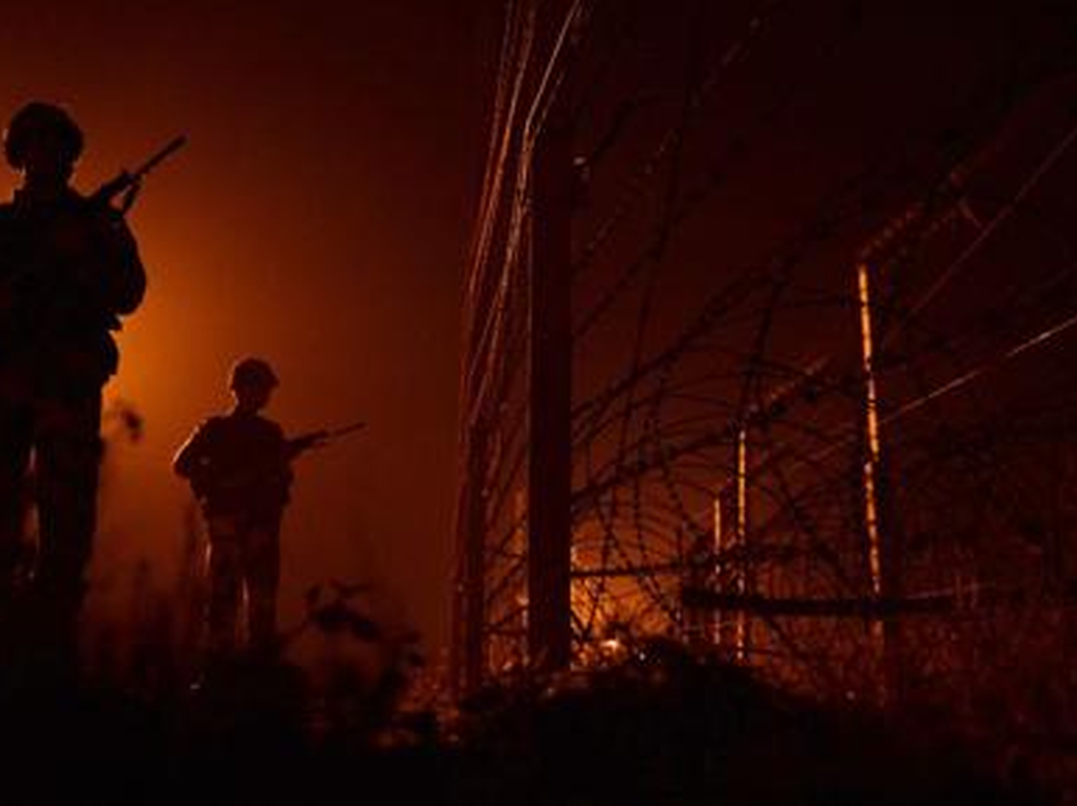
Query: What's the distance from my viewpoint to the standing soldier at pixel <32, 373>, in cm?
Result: around 476.6 centimeters
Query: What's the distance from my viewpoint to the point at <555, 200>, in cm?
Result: around 437.3 centimeters
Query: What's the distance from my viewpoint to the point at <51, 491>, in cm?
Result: around 453.7 centimeters
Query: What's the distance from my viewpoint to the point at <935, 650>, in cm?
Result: around 311.8 centimeters
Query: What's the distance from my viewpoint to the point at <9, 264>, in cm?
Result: around 491.3 centimeters
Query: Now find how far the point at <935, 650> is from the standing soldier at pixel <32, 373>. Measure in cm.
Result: around 290.4 centimeters
